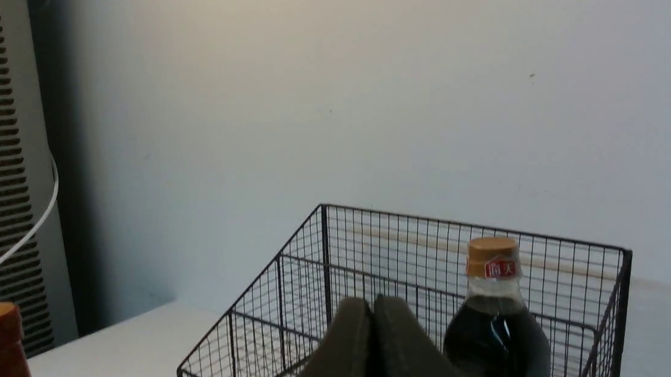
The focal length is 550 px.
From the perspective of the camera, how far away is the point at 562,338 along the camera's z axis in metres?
0.570

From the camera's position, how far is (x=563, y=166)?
543 mm

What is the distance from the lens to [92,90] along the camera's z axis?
961mm

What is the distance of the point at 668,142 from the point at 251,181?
51.4cm

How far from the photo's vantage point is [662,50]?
0.477 m

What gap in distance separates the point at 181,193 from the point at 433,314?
0.450 meters

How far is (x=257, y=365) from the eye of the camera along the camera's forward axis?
0.724m

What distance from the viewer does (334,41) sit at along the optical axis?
0.662m

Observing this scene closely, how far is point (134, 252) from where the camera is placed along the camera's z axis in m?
0.985

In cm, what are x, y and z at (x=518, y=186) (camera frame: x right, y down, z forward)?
(19.1, -0.2, 57.2)

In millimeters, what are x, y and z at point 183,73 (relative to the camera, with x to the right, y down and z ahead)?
(-226, -171, 822)

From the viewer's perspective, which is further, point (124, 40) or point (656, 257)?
point (124, 40)

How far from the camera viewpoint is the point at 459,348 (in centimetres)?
38.1

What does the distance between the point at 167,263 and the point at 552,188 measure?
645mm

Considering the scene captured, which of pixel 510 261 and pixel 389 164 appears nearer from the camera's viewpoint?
pixel 510 261

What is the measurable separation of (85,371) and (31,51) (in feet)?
1.857

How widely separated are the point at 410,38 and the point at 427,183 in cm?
16.3

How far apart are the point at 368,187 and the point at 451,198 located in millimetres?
108

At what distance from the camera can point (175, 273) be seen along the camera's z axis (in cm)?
93.0

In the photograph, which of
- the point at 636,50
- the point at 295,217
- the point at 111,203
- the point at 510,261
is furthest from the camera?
the point at 111,203

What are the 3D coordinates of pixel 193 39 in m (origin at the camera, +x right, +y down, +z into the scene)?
(-0.204, -0.214, 0.796)

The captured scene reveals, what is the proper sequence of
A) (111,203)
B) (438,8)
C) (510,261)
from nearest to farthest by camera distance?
1. (510,261)
2. (438,8)
3. (111,203)

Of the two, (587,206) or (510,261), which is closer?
(510,261)
